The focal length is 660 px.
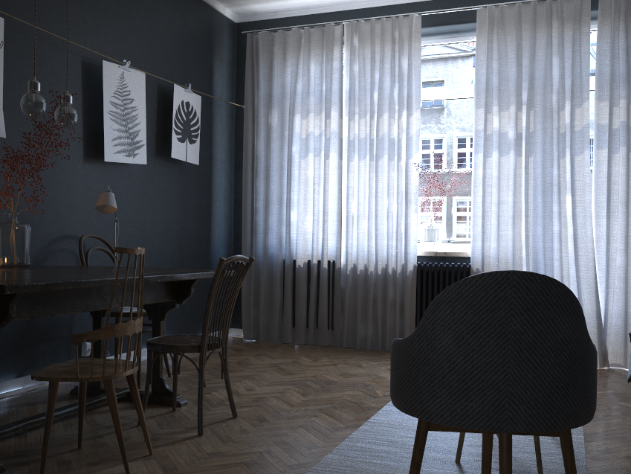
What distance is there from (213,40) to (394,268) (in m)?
2.56

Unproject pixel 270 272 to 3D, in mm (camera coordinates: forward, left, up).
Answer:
(5904, 400, -321)

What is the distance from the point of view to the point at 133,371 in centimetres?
257

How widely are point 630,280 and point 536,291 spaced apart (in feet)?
11.3

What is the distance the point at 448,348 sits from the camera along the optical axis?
74.0 inches

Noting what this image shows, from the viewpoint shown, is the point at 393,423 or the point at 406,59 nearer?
the point at 393,423

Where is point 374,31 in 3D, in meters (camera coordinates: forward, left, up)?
(5.55, -0.49, 1.72)

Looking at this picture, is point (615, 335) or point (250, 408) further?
point (615, 335)

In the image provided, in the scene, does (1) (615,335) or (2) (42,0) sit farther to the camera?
(1) (615,335)

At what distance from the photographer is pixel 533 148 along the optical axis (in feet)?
16.6

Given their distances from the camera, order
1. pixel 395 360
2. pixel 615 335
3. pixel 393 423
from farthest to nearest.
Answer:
pixel 615 335, pixel 393 423, pixel 395 360

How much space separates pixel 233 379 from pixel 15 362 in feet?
4.22

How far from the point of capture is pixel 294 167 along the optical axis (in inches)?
230

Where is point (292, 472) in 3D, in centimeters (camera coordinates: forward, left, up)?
(251, 9, -90)

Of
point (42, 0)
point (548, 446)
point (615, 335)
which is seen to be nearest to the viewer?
point (548, 446)

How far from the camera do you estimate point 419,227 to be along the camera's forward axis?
228 inches

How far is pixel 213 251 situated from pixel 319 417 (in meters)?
2.83

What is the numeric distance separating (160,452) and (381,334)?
118 inches

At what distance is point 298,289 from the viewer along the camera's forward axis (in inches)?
227

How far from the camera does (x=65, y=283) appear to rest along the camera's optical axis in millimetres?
2394

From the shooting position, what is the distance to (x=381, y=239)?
5484 mm

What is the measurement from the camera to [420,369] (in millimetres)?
1954

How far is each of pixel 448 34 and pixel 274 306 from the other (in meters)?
2.81
